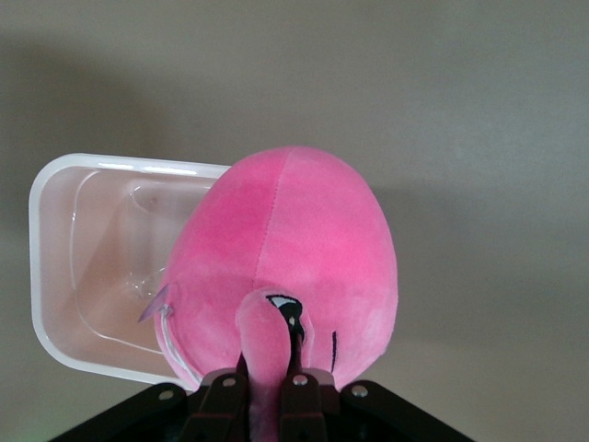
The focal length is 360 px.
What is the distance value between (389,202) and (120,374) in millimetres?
374

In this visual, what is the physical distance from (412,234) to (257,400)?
38.5 cm

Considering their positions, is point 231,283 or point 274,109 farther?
point 274,109

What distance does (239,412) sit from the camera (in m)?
0.104

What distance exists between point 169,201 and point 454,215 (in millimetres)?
379

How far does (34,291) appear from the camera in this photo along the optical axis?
0.383 metres

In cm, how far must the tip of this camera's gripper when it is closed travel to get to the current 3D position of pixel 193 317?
4.8

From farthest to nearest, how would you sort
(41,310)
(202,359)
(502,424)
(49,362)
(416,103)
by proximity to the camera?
(49,362)
(502,424)
(416,103)
(41,310)
(202,359)

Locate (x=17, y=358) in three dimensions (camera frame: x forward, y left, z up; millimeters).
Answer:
(557, 440, -215)

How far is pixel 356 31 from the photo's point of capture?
434 mm

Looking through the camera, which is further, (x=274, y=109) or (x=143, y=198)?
(x=143, y=198)

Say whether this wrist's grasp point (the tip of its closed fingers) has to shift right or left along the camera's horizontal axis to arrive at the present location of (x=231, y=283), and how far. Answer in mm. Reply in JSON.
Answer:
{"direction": "left", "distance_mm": 22}

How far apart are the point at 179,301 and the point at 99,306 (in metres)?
0.348

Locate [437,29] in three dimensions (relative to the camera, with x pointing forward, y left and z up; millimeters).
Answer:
(423, -169, 232)

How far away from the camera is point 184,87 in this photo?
467 mm

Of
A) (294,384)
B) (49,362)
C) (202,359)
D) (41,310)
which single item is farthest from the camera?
(49,362)

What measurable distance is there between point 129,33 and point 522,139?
518 millimetres

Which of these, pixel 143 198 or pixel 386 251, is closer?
pixel 386 251

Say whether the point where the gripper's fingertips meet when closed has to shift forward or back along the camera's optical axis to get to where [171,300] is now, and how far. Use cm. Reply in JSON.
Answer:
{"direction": "forward", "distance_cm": 2.6}

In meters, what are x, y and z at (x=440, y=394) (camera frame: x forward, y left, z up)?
(0.493, -0.200, -0.240)

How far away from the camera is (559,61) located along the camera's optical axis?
413mm

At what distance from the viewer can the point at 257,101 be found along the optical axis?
460 millimetres

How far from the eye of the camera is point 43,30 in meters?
0.478

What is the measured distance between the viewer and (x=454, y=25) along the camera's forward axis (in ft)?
1.379

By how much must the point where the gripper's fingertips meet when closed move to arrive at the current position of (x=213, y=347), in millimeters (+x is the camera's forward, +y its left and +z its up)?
(15, 31, -3)

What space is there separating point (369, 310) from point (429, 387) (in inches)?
14.46

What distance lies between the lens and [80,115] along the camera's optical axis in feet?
1.606
